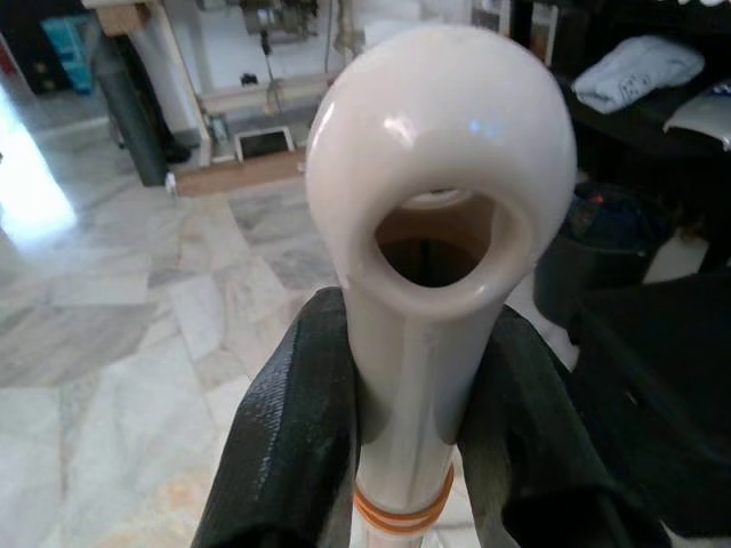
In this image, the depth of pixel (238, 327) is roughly 1166 millimetres.
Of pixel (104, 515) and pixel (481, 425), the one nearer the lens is pixel (481, 425).
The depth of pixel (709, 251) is 931 millimetres.
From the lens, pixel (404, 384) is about 67 millimetres away.
